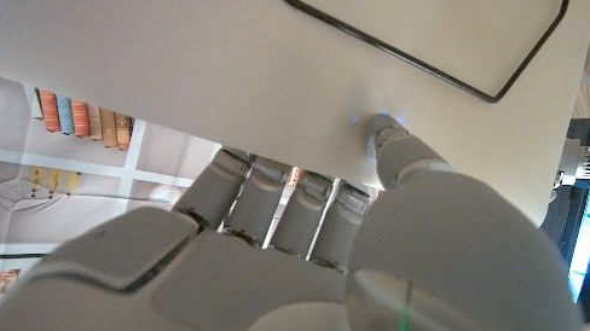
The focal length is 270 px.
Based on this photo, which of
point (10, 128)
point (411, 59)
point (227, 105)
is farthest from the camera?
point (10, 128)

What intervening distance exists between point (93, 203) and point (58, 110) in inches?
5.94

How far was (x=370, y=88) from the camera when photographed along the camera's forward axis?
138 mm

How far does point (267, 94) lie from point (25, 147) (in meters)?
0.518

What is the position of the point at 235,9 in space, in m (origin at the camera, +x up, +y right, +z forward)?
(0.060, -0.025, 0.120)

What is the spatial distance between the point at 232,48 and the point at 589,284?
2281mm

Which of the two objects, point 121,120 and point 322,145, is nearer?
point 322,145

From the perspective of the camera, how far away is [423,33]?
0.475ft

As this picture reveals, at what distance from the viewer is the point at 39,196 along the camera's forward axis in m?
0.451

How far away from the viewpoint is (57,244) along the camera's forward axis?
0.469m

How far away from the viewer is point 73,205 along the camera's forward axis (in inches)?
18.68

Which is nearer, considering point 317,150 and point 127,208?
point 317,150

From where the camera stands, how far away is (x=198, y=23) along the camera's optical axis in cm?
11.6

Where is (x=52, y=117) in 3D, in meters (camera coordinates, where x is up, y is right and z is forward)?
(0.069, -0.391, 0.453)

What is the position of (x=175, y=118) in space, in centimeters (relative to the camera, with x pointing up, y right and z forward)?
(1.7, -5.0, 11.6)

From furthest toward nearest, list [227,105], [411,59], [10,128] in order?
1. [10,128]
2. [411,59]
3. [227,105]

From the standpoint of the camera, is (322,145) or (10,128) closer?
(322,145)

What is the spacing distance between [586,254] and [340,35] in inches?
88.89

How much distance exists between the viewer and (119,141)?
500mm

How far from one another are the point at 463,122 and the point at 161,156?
0.527 metres

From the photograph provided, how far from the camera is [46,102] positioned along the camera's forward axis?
1.469 feet

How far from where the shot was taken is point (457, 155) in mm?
154

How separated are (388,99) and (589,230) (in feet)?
7.361
